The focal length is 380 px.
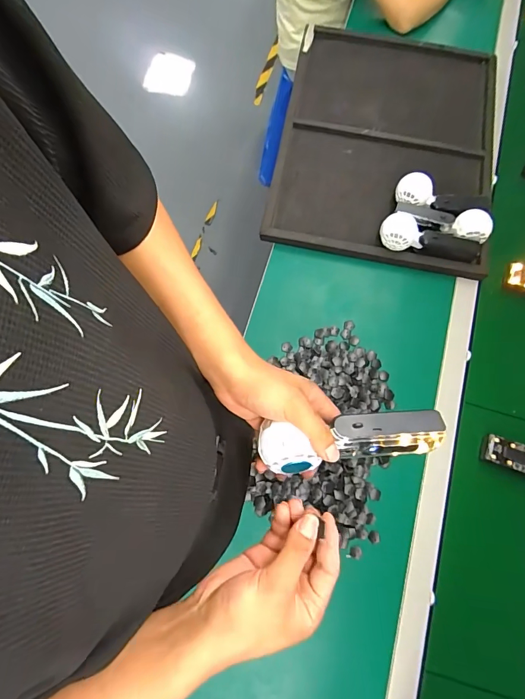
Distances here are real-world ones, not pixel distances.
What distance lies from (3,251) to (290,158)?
691 mm

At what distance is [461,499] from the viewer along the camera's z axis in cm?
62.9

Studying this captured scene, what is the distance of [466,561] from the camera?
1.930 feet

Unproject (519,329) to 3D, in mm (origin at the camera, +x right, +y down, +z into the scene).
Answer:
(558, -45, 827)

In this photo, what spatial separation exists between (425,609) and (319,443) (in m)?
0.429

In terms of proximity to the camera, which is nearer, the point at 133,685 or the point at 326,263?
the point at 133,685

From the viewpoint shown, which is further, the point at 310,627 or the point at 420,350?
the point at 420,350

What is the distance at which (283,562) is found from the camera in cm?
28.9

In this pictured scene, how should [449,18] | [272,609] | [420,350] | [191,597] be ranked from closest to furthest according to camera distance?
[272,609]
[191,597]
[420,350]
[449,18]

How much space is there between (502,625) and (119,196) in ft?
2.378

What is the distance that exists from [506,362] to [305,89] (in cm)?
73.6

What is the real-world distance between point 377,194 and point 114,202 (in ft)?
1.868

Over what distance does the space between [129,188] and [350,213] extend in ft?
1.664

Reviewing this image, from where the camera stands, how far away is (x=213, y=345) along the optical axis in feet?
1.105

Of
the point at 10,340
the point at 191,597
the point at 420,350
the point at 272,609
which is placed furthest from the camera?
the point at 420,350

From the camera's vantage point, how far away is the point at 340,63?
0.788 metres

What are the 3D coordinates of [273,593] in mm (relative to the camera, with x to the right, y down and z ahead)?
(8, 175, 273)

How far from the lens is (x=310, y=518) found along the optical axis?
0.308m

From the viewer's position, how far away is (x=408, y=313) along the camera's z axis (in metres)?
0.703

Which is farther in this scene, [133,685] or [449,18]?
[449,18]

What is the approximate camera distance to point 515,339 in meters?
0.841

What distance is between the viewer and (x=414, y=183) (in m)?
0.685

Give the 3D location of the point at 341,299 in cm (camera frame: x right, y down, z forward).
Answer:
(14.5, -9.2, 69.8)
